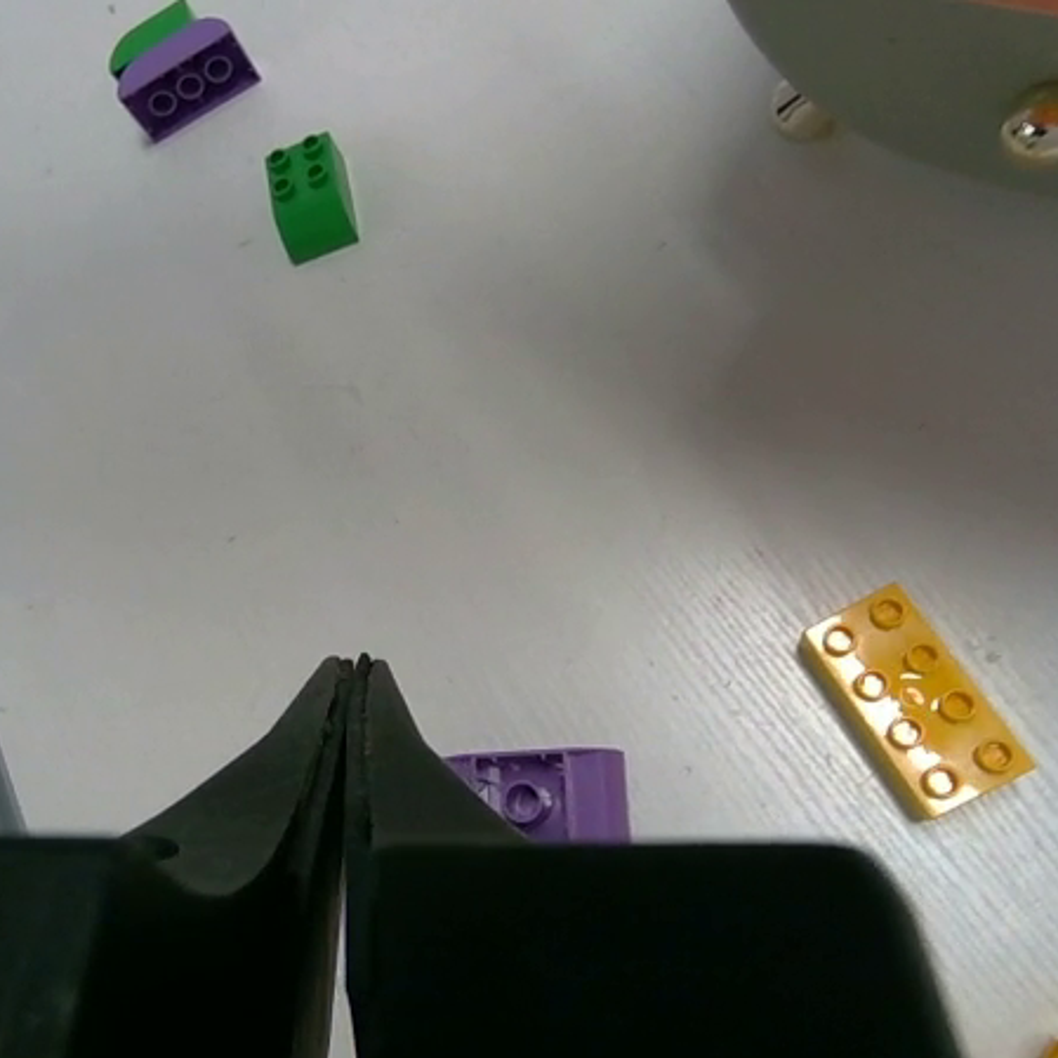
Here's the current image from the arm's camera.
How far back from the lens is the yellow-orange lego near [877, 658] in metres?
0.273 meters
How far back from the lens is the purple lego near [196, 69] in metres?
0.442 meters
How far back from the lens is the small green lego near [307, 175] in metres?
0.396 meters
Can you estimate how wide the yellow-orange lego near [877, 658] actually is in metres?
0.034 meters
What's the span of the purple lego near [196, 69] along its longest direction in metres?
0.061 meters
